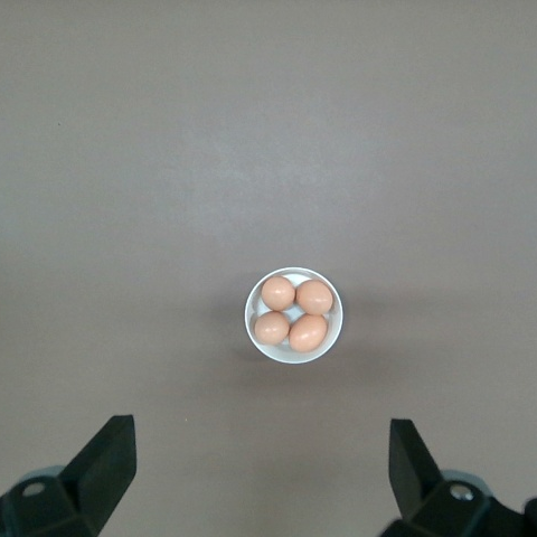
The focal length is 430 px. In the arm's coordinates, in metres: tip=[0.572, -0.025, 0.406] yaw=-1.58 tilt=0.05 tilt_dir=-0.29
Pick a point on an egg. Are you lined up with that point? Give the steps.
Egg: at (308, 332)
Where the gripper would land: (278, 300)
Gap right in the picture: about 0.035 m
Gap up in the picture: about -0.042 m
Picture right, in the arm's axes = (cos(yaw), sin(yaw)) = (cos(-1.58), sin(-1.58)) = (-0.009, -1.000)
Picture up, in the arm's axes = (-sin(yaw), cos(yaw)) = (1.000, -0.009)
Move = gap right * picture right + gap up * picture up = 0.035 * (-0.009, -1.000) + (-0.042) * (1.000, -0.009) = (-0.042, -0.035) m
Target = tip + move = (0.572, -0.025) + (-0.042, -0.035) = (0.530, -0.060) m
Length of the move = sqrt((-0.042)^2 + (-0.035)^2) = 0.055 m
Lined up (within 0.02 m)? 0.055 >= 0.02, so no
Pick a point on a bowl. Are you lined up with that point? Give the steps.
Bowl: at (298, 274)
Where the gripper would land: (278, 300)
Gap right in the picture: about 0.025 m
Gap up in the picture: about 0.027 m
Picture right, in the arm's axes = (cos(yaw), sin(yaw)) = (cos(-1.58), sin(-1.58)) = (-0.009, -1.000)
Picture up, in the arm's axes = (-sin(yaw), cos(yaw)) = (1.000, -0.009)
Move = gap right * picture right + gap up * picture up = 0.025 * (-0.009, -1.000) + 0.027 * (1.000, -0.009) = (0.027, -0.025) m
Target = tip + move = (0.572, -0.025) + (0.027, -0.025) = (0.599, -0.050) m
Length of the move = sqrt(0.027^2 + (-0.025)^2) = 0.037 m
Lined up (within 0.02 m)? 0.037 >= 0.02, so no
